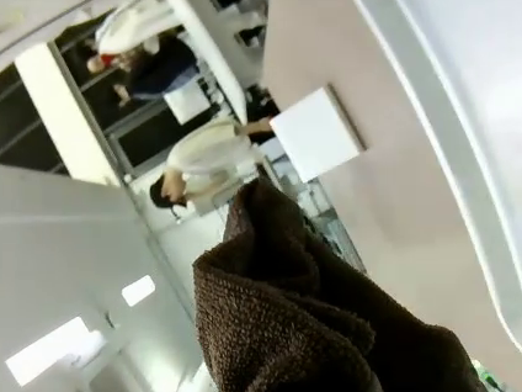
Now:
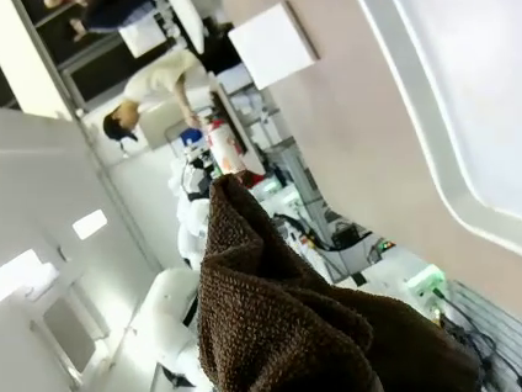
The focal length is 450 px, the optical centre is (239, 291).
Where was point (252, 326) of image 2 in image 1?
moved
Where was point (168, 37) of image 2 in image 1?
[212, 103]
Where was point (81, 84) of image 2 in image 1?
[128, 149]
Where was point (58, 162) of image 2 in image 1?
[106, 228]
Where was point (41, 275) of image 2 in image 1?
[88, 343]
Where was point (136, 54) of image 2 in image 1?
[181, 120]
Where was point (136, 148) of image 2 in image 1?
[184, 214]
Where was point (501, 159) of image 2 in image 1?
out of view
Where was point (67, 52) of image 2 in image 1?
[112, 117]
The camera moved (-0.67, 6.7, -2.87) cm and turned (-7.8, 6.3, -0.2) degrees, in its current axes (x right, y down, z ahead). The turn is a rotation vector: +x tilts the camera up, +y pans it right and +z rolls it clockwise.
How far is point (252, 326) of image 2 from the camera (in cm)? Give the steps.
Match in image 1: it moved, so can't triangulate
Estimated depth ≈ 12.0 cm
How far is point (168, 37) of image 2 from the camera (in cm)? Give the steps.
Match in image 1: (212, 103)
Lens distortion: too large to triangulate
Estimated depth ≈ 465.0 cm
